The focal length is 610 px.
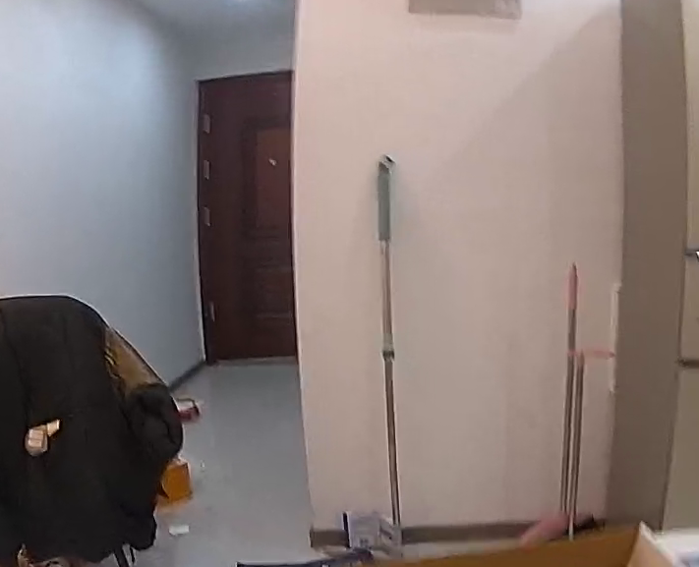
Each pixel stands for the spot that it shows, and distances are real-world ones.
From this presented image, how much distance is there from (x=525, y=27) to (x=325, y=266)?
3.025 feet

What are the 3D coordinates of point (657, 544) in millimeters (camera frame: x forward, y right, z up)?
(360, 218, -181)

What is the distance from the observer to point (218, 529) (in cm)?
198.0

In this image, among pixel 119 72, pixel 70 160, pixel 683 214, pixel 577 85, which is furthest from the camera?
pixel 119 72

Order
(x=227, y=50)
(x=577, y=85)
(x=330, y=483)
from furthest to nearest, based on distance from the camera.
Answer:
(x=227, y=50) > (x=330, y=483) > (x=577, y=85)

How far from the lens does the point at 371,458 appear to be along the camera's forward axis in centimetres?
178.1

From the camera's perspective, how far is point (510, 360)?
5.605ft

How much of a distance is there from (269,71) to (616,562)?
4.412m

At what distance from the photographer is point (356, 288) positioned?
5.739 feet

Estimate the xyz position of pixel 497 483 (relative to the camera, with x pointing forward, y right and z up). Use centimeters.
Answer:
(174.4, 45.3, -61.3)

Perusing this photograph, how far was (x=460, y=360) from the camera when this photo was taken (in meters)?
1.725

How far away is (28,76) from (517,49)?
1.984m

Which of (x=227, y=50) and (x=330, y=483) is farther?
(x=227, y=50)

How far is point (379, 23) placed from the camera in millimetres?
1684

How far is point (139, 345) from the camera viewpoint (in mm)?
3443

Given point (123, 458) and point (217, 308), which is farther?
point (217, 308)

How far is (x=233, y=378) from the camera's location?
13.533ft

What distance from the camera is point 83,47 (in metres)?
2.723

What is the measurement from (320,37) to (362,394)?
1.078 meters

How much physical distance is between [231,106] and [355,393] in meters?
3.248

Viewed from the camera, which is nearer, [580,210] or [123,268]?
[580,210]

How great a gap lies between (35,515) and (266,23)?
11.967 feet

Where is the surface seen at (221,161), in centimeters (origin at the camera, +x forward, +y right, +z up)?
(443.3, -96.9, 93.7)
